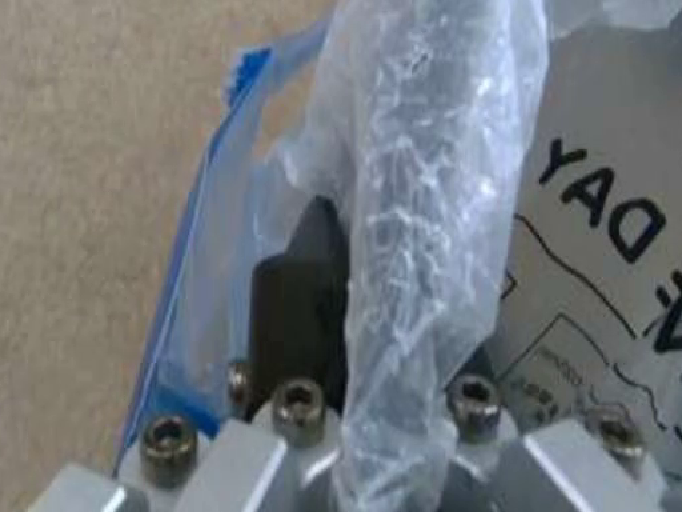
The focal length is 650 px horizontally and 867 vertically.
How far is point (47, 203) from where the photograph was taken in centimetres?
41.3

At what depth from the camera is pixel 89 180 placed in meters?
0.429

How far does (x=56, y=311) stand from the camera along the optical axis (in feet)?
1.300

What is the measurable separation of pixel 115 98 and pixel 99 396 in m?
0.163

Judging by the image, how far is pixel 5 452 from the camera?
0.365 m

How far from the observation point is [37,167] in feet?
1.370

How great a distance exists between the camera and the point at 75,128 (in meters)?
0.436

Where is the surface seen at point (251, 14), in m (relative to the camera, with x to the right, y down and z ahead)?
(-0.071, -0.143, 0.511)

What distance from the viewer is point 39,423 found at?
0.375 m

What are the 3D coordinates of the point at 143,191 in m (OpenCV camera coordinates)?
(-0.135, -0.033, 0.439)

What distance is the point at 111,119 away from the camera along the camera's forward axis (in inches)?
17.62

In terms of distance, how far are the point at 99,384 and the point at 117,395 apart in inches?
0.50

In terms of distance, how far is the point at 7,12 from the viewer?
444mm

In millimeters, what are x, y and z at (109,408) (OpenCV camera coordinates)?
(-141, 70, 389)
